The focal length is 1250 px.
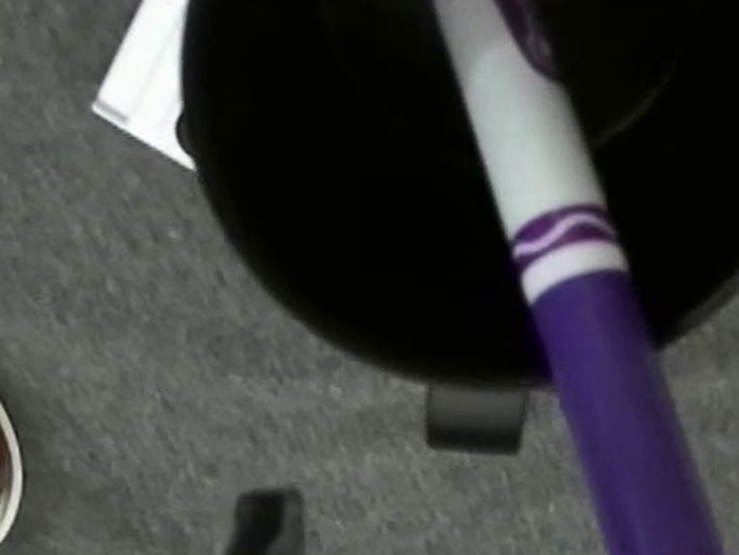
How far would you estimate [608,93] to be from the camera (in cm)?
24.2

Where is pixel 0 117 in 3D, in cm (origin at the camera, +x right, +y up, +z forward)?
(-8.9, 3.8, 31.5)

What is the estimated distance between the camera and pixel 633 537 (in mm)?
159

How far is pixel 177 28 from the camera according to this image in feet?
0.935

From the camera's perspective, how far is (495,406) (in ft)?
0.658

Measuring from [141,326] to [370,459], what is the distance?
7.1 cm

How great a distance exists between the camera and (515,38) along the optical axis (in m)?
0.193

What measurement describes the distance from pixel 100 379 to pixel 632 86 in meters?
0.171

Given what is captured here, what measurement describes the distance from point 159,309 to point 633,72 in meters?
0.145

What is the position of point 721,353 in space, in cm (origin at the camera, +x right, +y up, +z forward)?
(8.8, -1.9, 31.2)

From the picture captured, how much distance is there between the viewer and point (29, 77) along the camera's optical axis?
1.016 ft

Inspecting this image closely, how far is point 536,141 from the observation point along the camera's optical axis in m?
0.184

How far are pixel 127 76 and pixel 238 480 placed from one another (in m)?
0.118

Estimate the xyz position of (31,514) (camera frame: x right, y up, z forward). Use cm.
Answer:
(-9.8, -6.9, 36.5)

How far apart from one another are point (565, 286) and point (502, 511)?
0.590 ft

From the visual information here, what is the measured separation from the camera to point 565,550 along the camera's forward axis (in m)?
0.343

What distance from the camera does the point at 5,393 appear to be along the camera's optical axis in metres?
0.349

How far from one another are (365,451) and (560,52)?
0.137 metres
